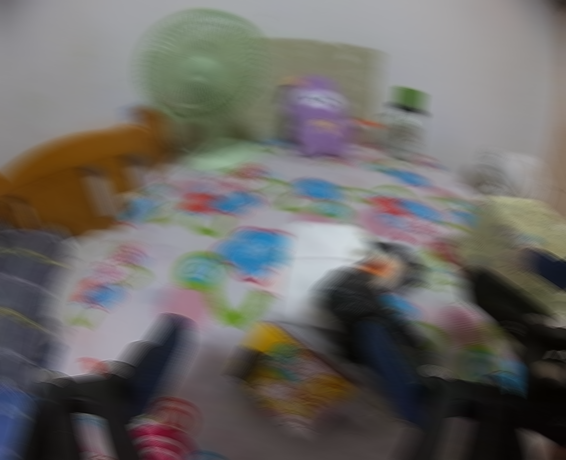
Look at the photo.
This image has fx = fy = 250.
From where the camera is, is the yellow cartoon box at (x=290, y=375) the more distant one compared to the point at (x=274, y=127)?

No

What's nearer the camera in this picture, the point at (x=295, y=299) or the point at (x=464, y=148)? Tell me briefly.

It's the point at (x=295, y=299).

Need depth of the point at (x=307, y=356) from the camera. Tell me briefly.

I'd estimate 13.9cm.

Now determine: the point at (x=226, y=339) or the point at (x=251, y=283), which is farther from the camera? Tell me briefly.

the point at (x=251, y=283)

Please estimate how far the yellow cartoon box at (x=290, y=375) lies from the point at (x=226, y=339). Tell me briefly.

Best guess: 7.9cm.

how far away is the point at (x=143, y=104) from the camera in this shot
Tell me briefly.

It's about 51.9cm away.

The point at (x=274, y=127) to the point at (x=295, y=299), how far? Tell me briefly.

53.6cm

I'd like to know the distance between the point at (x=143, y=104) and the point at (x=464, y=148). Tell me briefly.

101.6cm

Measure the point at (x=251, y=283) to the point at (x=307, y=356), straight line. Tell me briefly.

Somewhere around 12.0cm.

